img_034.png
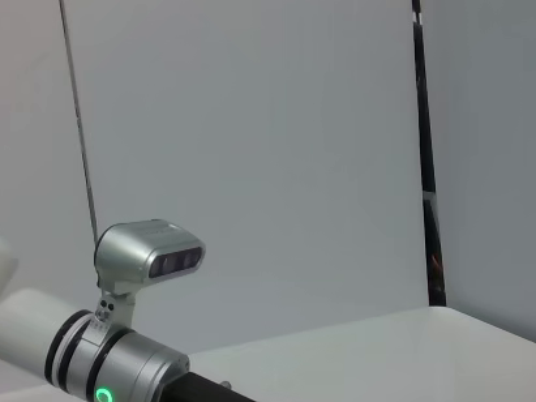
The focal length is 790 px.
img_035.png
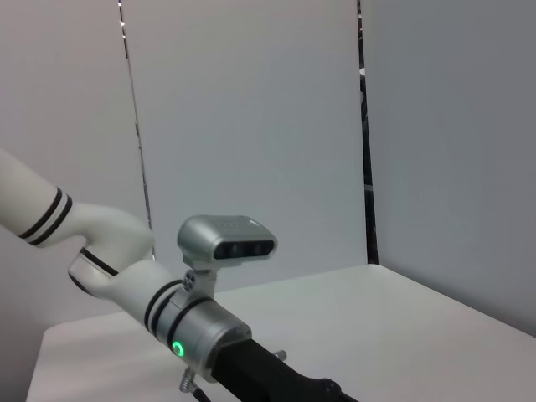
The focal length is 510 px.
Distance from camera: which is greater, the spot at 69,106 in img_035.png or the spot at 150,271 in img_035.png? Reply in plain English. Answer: The spot at 69,106 in img_035.png lies farther out.
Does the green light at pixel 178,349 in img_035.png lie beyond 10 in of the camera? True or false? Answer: True
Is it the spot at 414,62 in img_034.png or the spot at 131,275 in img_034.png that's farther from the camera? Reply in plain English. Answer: The more distant is the spot at 414,62 in img_034.png.
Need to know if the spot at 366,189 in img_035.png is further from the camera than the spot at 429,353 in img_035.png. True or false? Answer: True
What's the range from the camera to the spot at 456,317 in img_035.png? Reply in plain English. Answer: Roughly 28.3 in.
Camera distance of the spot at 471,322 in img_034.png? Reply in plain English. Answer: That's 36.5 in.
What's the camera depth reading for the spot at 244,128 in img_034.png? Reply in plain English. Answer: The camera is 34.9 in from the spot at 244,128 in img_034.png.
